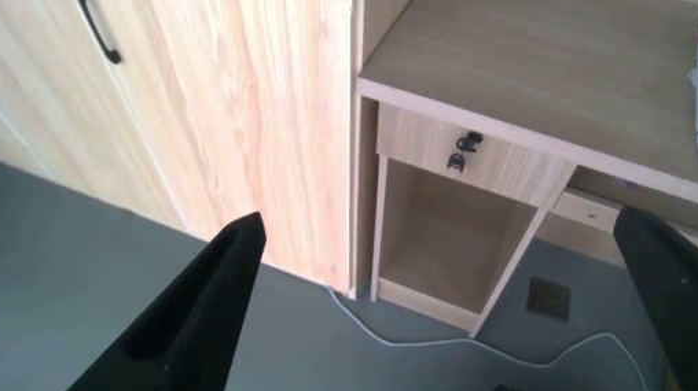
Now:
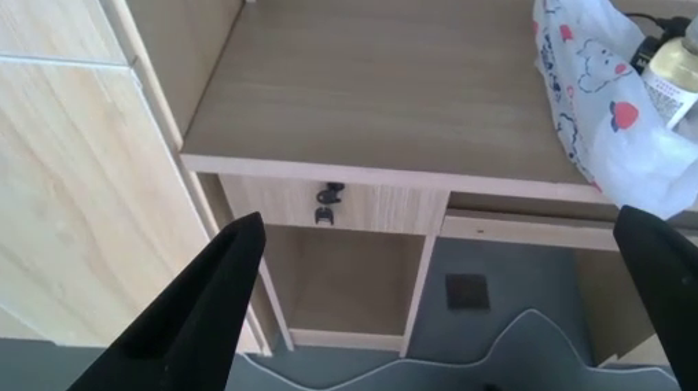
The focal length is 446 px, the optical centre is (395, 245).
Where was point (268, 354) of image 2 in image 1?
[352, 298]
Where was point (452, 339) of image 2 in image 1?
[524, 337]
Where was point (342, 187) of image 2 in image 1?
[481, 139]
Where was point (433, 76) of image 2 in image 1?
[586, 65]
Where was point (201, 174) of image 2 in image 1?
[364, 99]
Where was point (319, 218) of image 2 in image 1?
[451, 164]
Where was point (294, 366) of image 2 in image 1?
[372, 315]
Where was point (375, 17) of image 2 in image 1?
[543, 7]
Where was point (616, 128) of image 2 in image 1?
out of view
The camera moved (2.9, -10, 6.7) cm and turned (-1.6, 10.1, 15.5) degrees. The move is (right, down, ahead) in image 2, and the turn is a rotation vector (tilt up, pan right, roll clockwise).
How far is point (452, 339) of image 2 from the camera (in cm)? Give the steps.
Match in image 1: (524, 337)
Lens distortion: small
Corrected for the turn = (524, 337) rotated by (1.6, -10.1, -15.5) degrees = (460, 295)
Shift in y = 295 - 339 = -44 px
Pixels from centre = 295 - 245 = 50 px
Depth = (focal length * move down - pixels from centre * move ahead) / shift = (446 * (-10) - 50 * 6.7) / (-44) = (-4460 - 335) / (-44) = -4795 / (-44) = 109.0 cm
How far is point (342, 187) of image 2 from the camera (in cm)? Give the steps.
Match in image 1: (481, 139)
Lens distortion: small
Corrected for the turn = (481, 139) rotated by (1.6, -10.1, -15.5) degrees = (370, 119)
Shift in y = 119 - 187 = -68 px
Pixels from centre = 119 - 245 = -126 px
Depth = (focal length * move down - pixels from centre * move ahead) / shift = (446 * (-10) - (-126) * 6.7) / (-68) = (-4460 - (-844.2)) / (-68) = -3615.8 / (-68) = 53.2 cm
